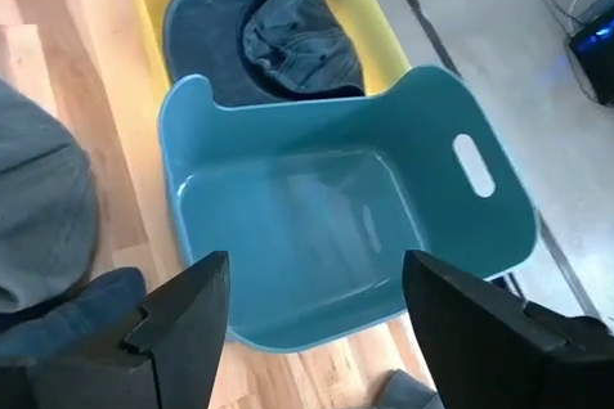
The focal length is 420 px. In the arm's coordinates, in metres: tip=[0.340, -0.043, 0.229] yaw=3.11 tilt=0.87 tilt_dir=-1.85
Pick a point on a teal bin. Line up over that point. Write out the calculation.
Teal bin: at (321, 185)
Where the gripper would land: (233, 337)
Error right in the picture ≈ 0.097 m
Error up in the picture ≈ 0.164 m
Picture right, in the arm's axes = (cos(yaw), sin(yaw)) = (cos(3.11), sin(3.11)) = (-1.000, 0.032)
Picture up, in the arm's axes = (-sin(yaw), cos(yaw)) = (-0.032, -1.000)
Move = error right × picture right + error up × picture up = 0.097 × (-1.000, 0.032) + 0.164 × (-0.032, -1.000) = (-0.102, -0.161) m
New position = tip + move = (0.340, -0.043) + (-0.102, -0.161) = (0.238, -0.204) m
Distance to move = √((-0.102)² + (-0.161)²) = 0.191 m
Lined up before moving (within 0.02 m)? 0.191 ≥ 0.02, so no
